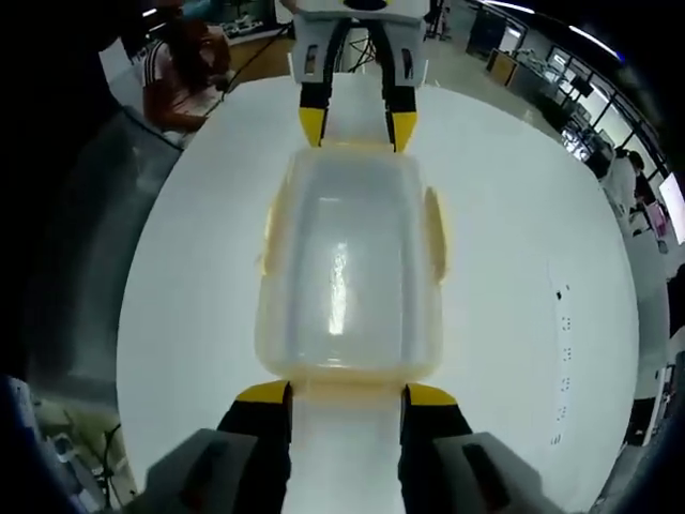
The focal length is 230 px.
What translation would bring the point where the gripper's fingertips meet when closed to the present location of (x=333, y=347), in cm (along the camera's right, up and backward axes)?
(-2.0, -0.6, -5.3)

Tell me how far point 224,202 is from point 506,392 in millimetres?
383

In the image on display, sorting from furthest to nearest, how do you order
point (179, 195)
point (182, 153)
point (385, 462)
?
point (182, 153), point (179, 195), point (385, 462)

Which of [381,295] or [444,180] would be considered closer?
[381,295]

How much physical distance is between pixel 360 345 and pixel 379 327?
0.87 inches

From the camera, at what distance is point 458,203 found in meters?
0.236

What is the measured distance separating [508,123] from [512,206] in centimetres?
32.0

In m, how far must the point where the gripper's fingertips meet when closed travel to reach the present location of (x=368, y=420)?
0.079

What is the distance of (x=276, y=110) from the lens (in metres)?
0.301

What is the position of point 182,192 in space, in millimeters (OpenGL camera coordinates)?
(-226, 115, -243)

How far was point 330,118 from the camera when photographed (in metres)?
0.286

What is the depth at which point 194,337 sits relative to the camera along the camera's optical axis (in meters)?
0.182

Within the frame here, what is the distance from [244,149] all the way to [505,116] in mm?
600

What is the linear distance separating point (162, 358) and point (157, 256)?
0.409ft

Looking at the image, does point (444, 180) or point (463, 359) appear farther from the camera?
point (444, 180)

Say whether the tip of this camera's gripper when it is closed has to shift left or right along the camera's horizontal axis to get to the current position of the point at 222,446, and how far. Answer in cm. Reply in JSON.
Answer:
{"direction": "left", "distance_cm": 4.9}

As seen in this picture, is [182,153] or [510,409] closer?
[510,409]

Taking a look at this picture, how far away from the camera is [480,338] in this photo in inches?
7.30

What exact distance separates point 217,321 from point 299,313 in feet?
0.271

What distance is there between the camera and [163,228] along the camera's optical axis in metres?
0.223

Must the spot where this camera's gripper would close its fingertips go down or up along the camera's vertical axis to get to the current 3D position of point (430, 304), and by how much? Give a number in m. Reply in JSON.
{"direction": "up", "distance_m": 0.027}

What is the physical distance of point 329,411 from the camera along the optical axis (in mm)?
165

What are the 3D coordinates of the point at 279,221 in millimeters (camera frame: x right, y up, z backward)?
(-65, 54, -220)

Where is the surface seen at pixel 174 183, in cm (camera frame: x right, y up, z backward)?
(-25.4, 13.6, -25.0)

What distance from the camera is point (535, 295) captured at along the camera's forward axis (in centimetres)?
20.0

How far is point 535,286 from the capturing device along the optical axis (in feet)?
0.667

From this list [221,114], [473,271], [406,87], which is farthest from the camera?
[221,114]
